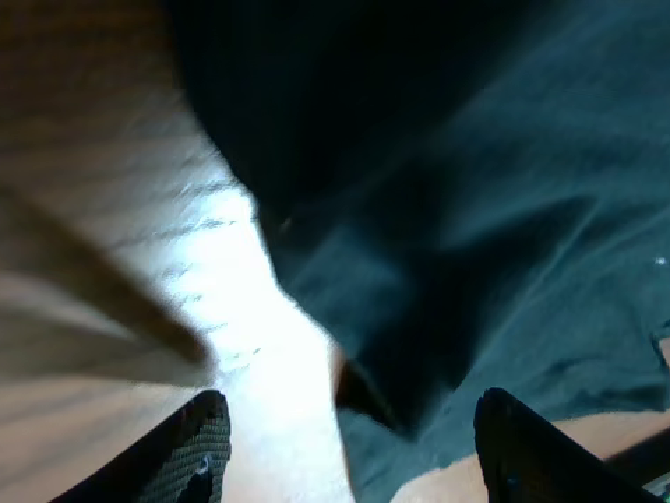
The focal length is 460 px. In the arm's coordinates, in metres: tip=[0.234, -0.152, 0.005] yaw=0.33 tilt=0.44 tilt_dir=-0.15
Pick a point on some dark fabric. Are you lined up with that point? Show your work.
Dark fabric: at (512, 159)
Spot straight below the gripper: (321, 351)
Error right in the picture ≈ 0.041 m
Error up in the picture ≈ 0.044 m
Picture right, in the arm's axes = (cos(yaw), sin(yaw)) = (cos(0.33), sin(0.33)) = (0.946, 0.324)
Picture up, in the arm's axes = (-sin(yaw), cos(yaw)) = (-0.324, 0.946)
Move = error right · picture right + error up · picture up = 0.041 · (0.946, 0.324) + 0.044 · (-0.324, 0.946) = (0.025, 0.055) m
Goal = tip + move = (0.234, -0.152) + (0.025, 0.055) = (0.259, -0.097) m
Length of the move = √(0.025² + 0.055²) = 0.060 m
Lined up (within 0.02 m)? 0.060 ≥ 0.02, so no
